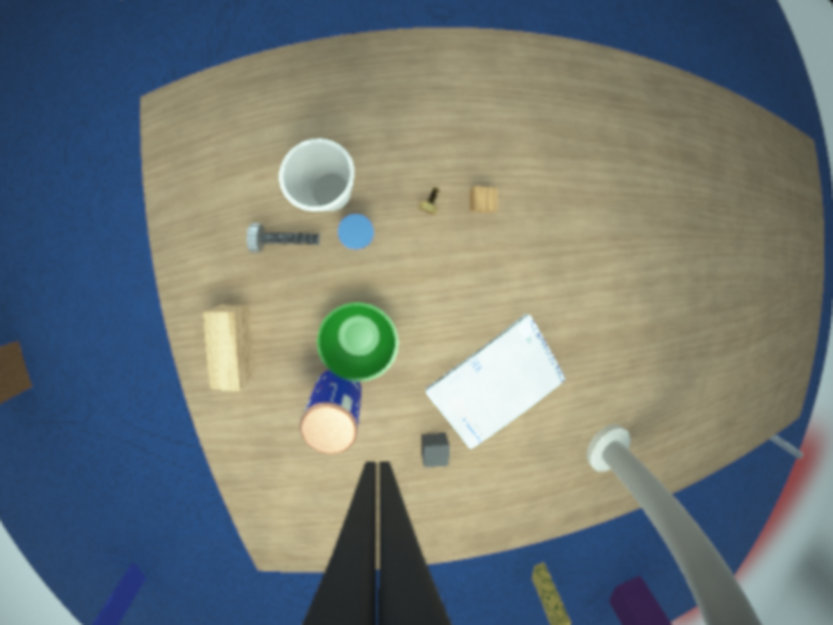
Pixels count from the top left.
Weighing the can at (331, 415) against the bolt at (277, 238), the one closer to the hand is the can.
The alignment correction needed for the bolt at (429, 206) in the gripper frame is 6.3 centimeters right and 15.3 centimeters up.
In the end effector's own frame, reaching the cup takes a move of 7.6 centimeters left, 19.4 centimeters up and 31.1 centimeters forward.
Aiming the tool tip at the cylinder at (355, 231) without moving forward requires 2.6 centimeters left and 11.9 centimeters up.
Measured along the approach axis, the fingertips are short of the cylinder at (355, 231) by 27.8 centimeters.
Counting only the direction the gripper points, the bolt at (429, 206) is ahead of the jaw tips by 30.4 centimeters.
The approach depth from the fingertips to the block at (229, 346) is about 27.4 centimeters.
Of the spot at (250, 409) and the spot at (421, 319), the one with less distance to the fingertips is the spot at (421, 319).
